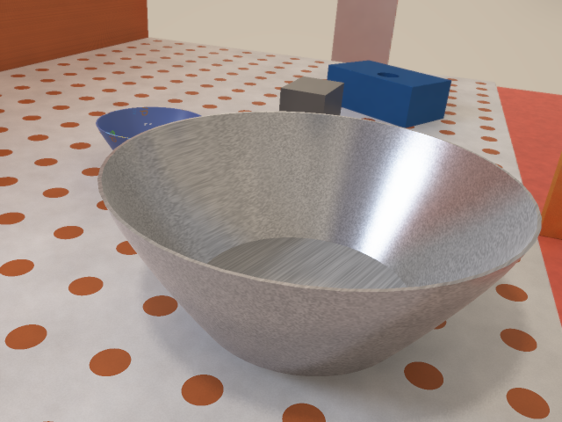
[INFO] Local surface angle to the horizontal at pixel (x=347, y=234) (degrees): 57 deg
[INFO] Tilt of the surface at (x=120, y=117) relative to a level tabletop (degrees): 65 deg
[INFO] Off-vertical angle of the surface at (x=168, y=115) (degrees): 26 deg
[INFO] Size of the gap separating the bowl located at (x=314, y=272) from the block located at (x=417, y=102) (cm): 29.7 centimetres
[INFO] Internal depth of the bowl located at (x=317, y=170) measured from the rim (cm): 8.0 centimetres
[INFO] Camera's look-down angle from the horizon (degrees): 26 deg
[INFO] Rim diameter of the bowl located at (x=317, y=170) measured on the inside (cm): 22.4 centimetres
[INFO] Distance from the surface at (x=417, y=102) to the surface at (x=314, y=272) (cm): 40.1 centimetres
